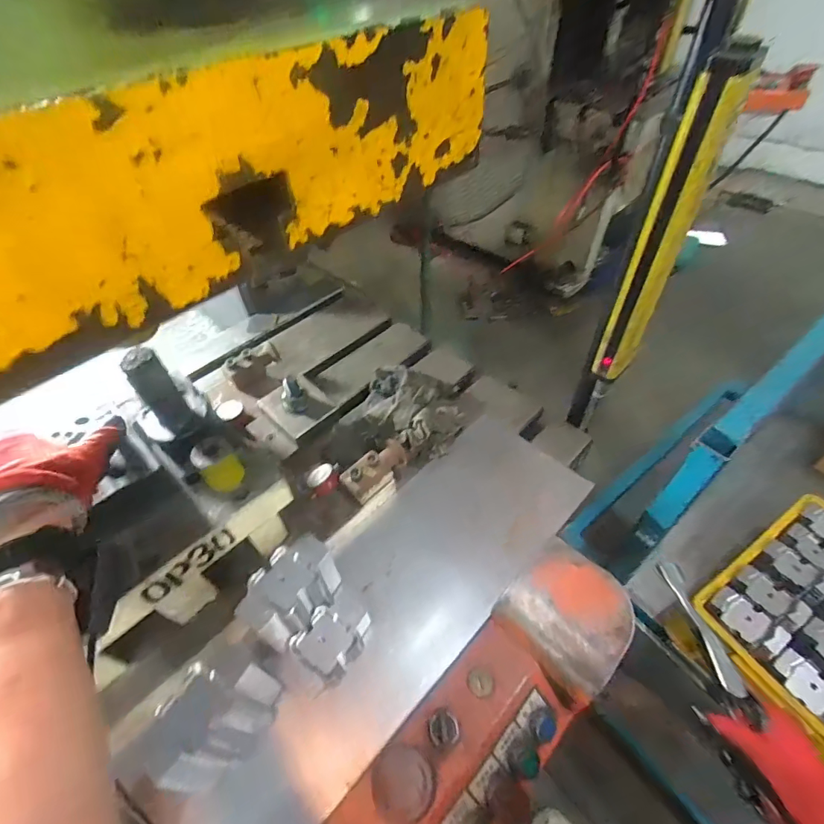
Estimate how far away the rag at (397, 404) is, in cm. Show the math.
Opposite edges: (344, 417), (459, 417)
True size ~ 18.2 cm
Apparent size = 459 - 344 = 115 px
Focal length ~ 440 px
Distance = focal length * true size / apparent size = 440 * 18.2 / 115 = 69.6 cm
